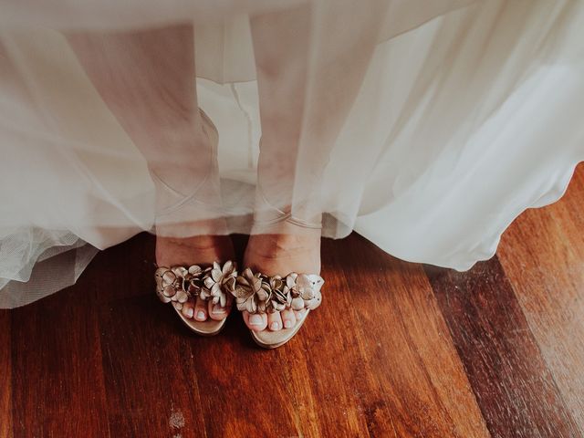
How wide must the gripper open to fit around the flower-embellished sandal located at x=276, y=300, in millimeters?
105 mm wide.
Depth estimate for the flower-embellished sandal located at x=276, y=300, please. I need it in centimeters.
Estimated at 99.7 cm.
